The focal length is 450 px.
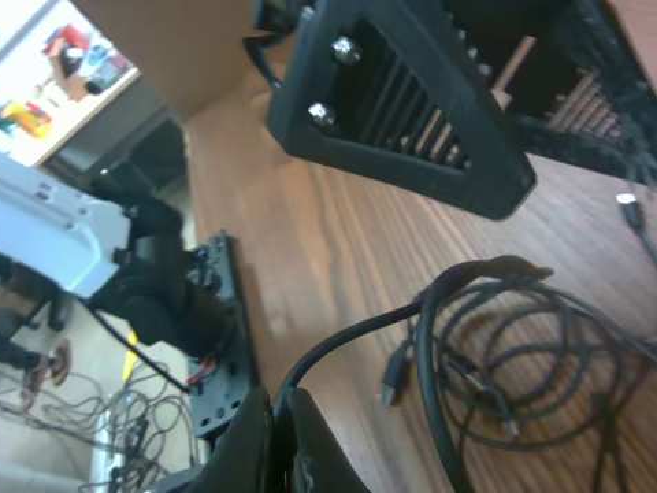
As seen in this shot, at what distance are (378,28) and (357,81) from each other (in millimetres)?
19

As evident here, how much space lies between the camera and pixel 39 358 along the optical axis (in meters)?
2.199

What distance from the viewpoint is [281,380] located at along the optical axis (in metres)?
0.396

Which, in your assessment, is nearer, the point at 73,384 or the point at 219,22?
the point at 219,22

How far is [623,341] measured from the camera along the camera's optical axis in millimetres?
285

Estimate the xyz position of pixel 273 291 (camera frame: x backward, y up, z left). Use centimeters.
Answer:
(-46.2, -4.7, 5.9)

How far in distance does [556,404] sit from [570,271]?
9.2 cm

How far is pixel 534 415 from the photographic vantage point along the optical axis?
0.941ft

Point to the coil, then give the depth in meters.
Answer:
[534, 356], 0.305 meters

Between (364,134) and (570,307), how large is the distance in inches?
9.39

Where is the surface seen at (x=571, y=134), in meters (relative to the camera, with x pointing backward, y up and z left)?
(-0.190, 0.045, -0.098)

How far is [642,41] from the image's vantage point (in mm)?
397

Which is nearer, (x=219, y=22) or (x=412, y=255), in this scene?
(x=412, y=255)

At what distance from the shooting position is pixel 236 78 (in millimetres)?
804

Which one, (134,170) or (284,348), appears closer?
(284,348)

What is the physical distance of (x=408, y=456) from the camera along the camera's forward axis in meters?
0.309

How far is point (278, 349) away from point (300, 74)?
0.320m

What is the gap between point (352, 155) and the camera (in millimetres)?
138
